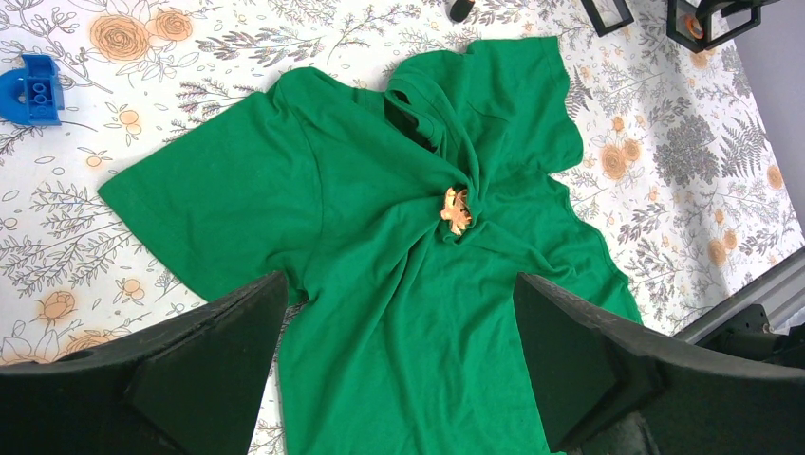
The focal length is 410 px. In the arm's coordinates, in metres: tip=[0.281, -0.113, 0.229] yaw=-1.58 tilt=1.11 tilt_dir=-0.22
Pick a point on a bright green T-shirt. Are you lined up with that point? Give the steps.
Bright green T-shirt: pixel (297, 189)
Spot straight below the gripper: (308, 297)
Offset right in the image ≈ -0.010 m
Offset up in the image ≈ 0.093 m
Image right, in the arm's axes = (cos(yaw), sin(yaw)) = (cos(-1.58), sin(-1.58)) = (-0.009, -1.000)
Image up, in the arm's axes = (-sin(yaw), cos(yaw)) = (1.000, -0.009)
Move = offset right · image right + offset up · image up = -0.010 · (-0.009, -1.000) + 0.093 · (1.000, -0.009) = (0.093, 0.009) m
New position = tip + move = (0.281, -0.113) + (0.093, 0.009) = (0.374, -0.104) m
Length of the move = √(0.093² + 0.009²) = 0.093 m
Lined up (within 0.02 m)? 0.093 ≥ 0.02, so no
